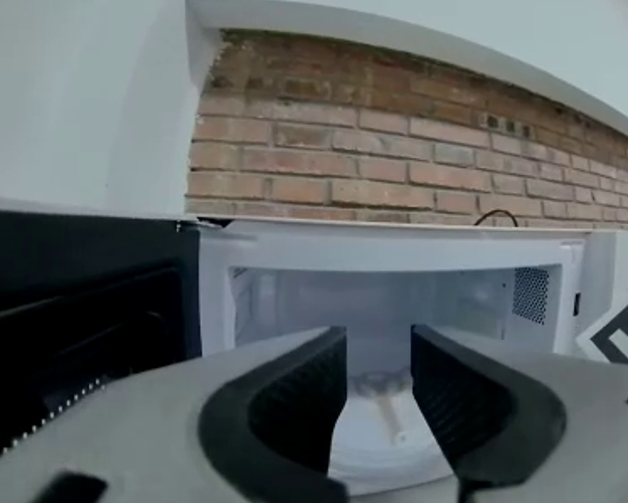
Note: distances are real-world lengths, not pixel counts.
The distance separating point (260, 179) and point (443, 113) is roughly 465 millimetres.
The camera is separated from point (455, 219) by 529 millimetres.
The range from the camera to point (443, 113) is 505 millimetres.
